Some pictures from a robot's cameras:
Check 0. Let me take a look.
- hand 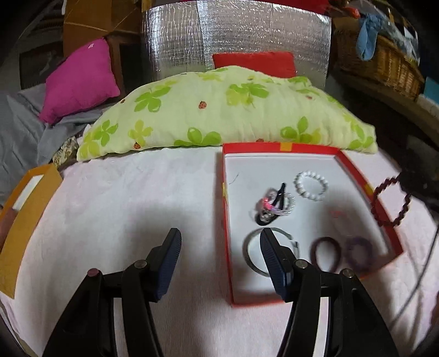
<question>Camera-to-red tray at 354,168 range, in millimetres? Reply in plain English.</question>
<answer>From where the picture was taken, the red tray at 354,168 is about 258 mm away.</answer>
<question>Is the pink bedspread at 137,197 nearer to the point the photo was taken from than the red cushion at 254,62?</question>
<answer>yep</answer>
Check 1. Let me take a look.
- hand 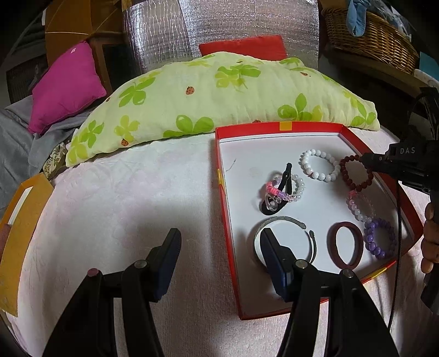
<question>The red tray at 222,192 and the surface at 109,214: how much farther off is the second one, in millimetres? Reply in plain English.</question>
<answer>The extra depth of the surface at 109,214 over the red tray at 222,192 is 27 mm.</answer>
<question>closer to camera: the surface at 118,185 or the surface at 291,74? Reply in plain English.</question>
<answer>For the surface at 118,185 versus the surface at 291,74, closer to the camera is the surface at 118,185.</answer>
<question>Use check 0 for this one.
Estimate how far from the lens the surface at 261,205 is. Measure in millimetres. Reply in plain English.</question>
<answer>In camera coordinates, the surface at 261,205 has a depth of 229 mm.</answer>
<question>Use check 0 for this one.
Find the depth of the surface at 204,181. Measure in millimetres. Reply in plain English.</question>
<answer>The depth of the surface at 204,181 is 278 mm.</answer>
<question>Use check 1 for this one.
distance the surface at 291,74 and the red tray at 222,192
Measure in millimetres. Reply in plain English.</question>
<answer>Straight-line distance, the surface at 291,74 to the red tray at 222,192: 316 mm.</answer>
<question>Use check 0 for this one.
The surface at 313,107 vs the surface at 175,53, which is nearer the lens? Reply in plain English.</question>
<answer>Between the surface at 175,53 and the surface at 313,107, the nearer to the camera turns out to be the surface at 313,107.</answer>
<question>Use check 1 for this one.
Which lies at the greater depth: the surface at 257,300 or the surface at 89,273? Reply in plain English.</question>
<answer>As for the surface at 257,300 and the surface at 89,273, the farther away is the surface at 257,300.</answer>
